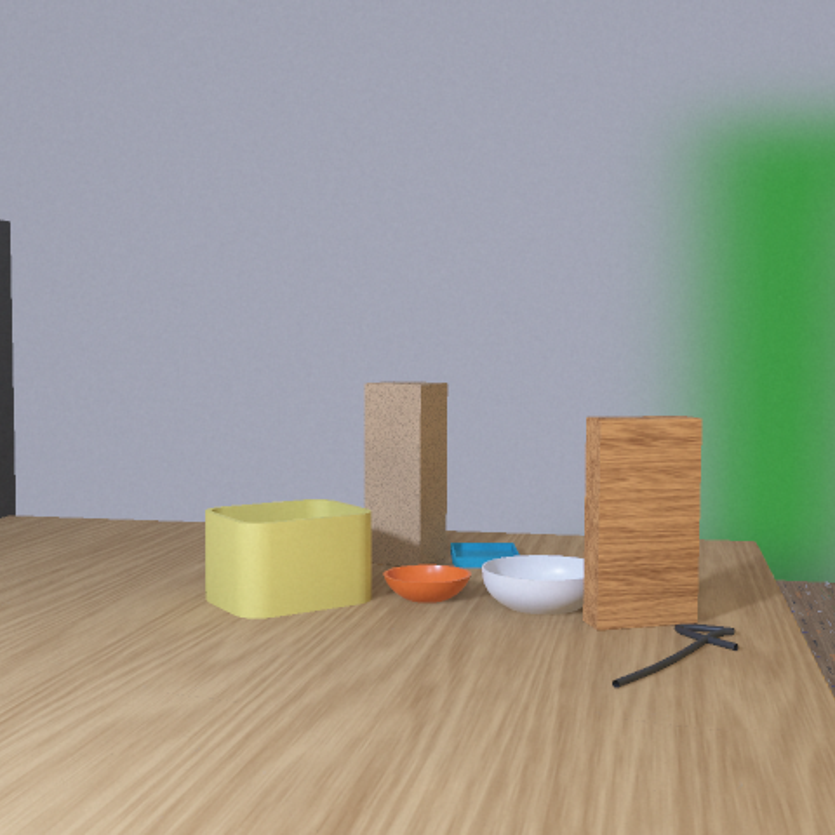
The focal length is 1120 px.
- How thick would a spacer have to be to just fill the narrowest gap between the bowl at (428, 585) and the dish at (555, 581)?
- about 14 millimetres
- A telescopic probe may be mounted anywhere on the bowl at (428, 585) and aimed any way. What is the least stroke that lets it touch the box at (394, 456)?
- about 97 millimetres
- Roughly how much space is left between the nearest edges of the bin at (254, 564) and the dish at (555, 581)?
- about 105 millimetres
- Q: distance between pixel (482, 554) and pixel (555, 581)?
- about 295 millimetres
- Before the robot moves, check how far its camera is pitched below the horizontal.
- about 4 deg
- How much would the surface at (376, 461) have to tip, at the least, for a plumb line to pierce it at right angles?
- about 90 deg
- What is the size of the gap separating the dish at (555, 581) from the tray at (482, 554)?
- about 116 millimetres
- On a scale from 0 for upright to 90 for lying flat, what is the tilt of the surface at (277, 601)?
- about 0 deg
